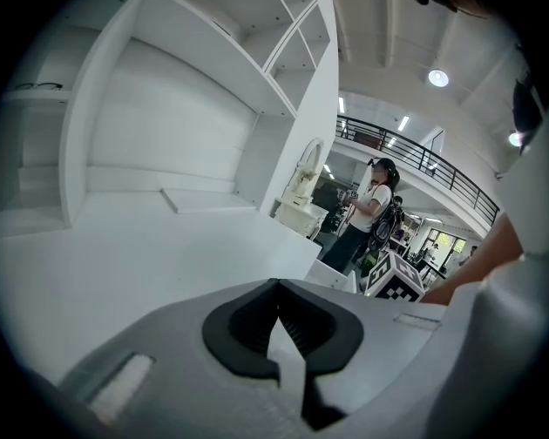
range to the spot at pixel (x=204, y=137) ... 486 mm
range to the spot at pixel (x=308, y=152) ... 1364 mm
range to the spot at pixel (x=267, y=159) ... 646 mm
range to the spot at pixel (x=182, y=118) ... 368 mm
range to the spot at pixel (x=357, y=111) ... 3238 mm
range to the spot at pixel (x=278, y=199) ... 1323 mm
